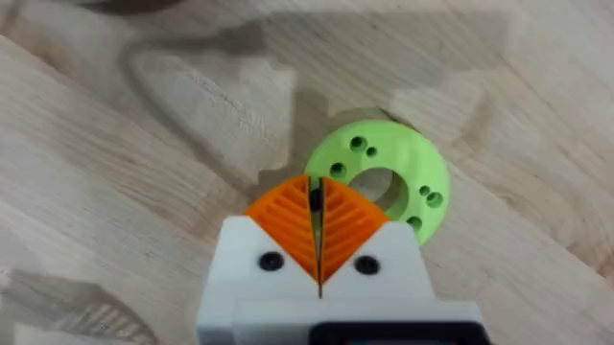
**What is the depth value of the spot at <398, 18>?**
19.8 cm

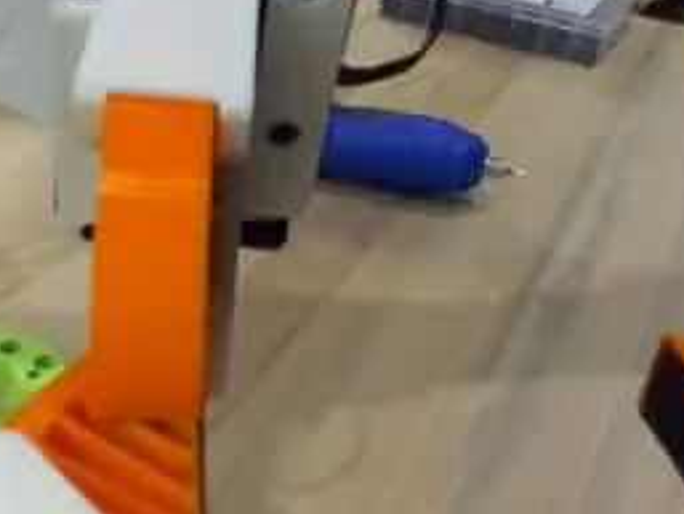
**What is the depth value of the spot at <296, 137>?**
24.4 cm

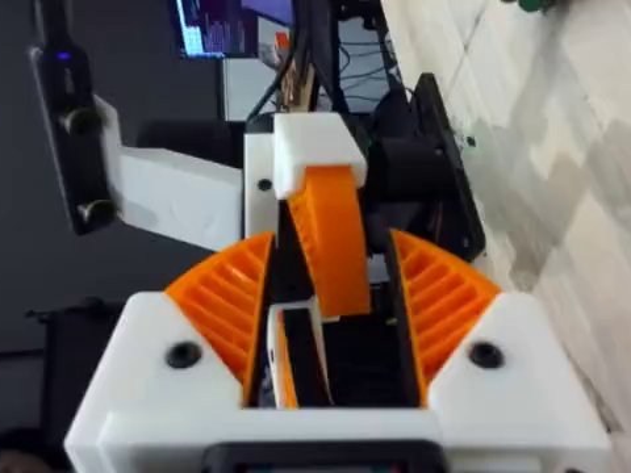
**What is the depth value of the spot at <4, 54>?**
167.4 cm

